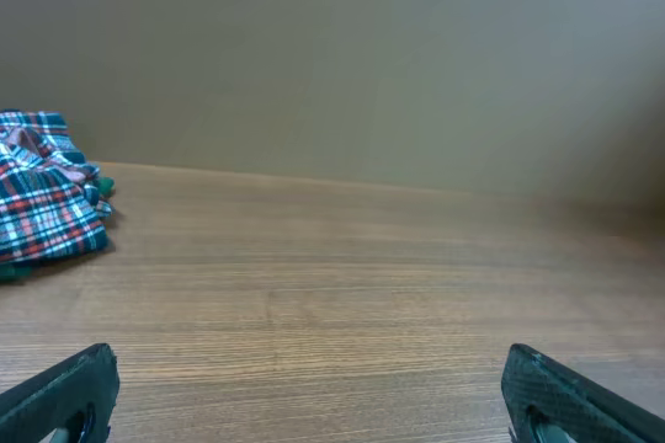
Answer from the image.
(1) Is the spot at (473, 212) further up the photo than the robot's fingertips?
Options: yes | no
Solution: yes
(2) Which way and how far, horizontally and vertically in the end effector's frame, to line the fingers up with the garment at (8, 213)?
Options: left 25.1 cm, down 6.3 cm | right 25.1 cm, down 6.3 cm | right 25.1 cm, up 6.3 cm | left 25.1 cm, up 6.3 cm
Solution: left 25.1 cm, down 6.3 cm
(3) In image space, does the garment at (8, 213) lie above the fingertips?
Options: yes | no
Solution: yes
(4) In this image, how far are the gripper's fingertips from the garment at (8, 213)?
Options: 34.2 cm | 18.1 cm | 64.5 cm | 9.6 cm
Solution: 34.2 cm
